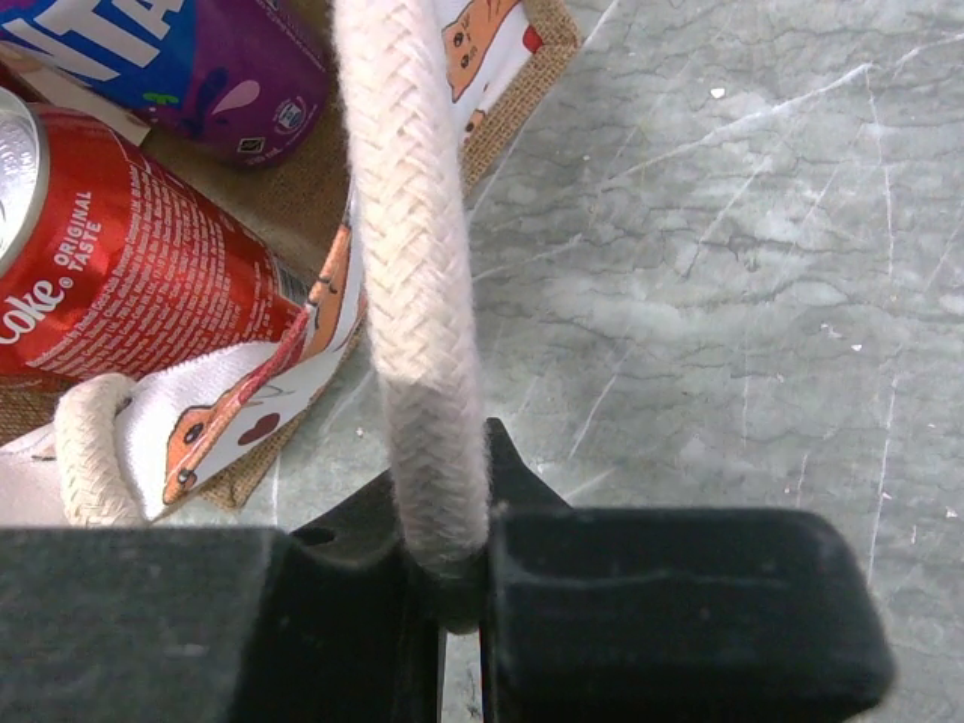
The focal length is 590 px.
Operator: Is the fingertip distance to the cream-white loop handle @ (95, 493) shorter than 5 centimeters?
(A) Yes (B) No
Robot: (B) No
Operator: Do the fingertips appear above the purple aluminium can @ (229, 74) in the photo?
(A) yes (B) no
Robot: (B) no
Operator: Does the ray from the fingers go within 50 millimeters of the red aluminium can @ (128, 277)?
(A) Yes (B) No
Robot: (B) No
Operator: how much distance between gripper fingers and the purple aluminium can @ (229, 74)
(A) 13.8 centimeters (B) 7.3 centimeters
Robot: (A) 13.8 centimeters
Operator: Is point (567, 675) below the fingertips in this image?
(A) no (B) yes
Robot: (B) yes
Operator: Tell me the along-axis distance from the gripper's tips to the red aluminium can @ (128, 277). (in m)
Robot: 0.016 meters
